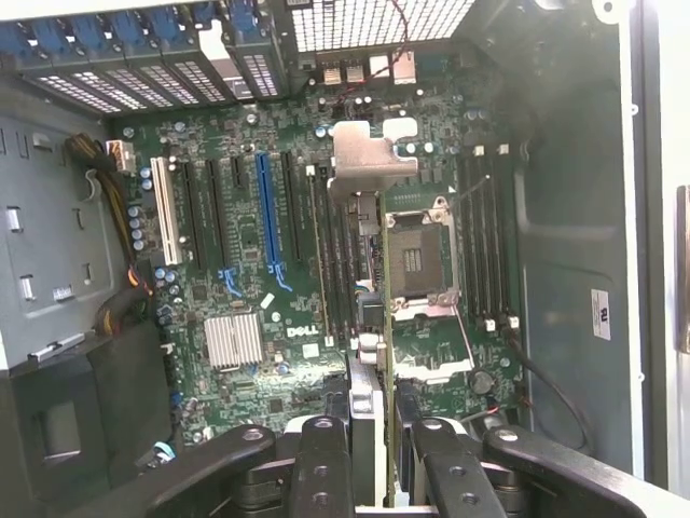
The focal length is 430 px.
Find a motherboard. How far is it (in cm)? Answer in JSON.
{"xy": [270, 275], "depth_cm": 35.7}
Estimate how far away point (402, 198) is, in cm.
35.4
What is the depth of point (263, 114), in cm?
34.5
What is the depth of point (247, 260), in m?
0.355
